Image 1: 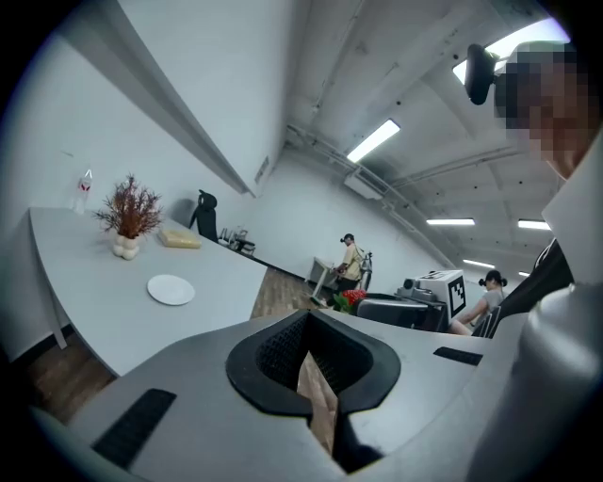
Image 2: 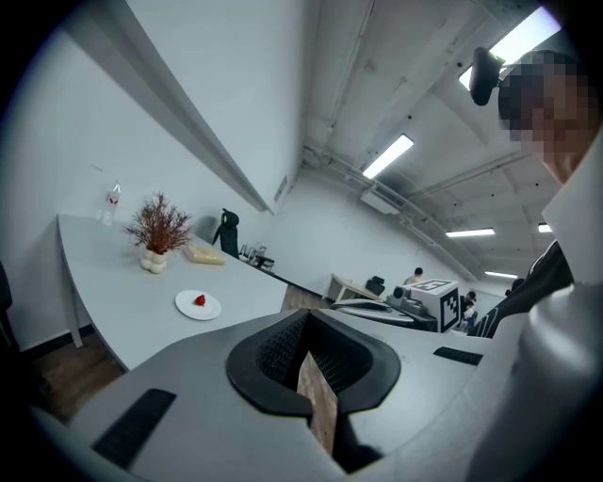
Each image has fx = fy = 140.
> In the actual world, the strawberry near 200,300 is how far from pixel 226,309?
About 0.10 metres, straight-line.
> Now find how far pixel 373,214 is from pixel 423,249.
About 2.17 metres apart.
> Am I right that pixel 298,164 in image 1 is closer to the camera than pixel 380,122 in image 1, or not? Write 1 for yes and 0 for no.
0
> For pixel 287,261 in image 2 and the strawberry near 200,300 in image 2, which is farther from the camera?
It would be pixel 287,261 in image 2.
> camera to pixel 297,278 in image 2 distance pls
I'd estimate 3.61 metres.
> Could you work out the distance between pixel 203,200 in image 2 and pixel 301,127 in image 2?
My estimate is 2.07 metres.
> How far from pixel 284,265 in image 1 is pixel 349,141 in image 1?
I'd say 3.31 metres.
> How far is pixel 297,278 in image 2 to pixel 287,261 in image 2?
Somewhere around 0.51 metres.
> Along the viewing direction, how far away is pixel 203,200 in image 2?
About 1.13 metres from the camera.
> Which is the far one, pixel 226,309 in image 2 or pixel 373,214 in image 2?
That would be pixel 373,214 in image 2.
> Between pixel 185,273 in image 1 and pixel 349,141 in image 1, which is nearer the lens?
That would be pixel 185,273 in image 1.
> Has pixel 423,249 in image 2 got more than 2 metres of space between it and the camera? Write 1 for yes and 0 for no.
1
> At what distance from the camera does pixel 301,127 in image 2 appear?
Its depth is about 2.10 metres.
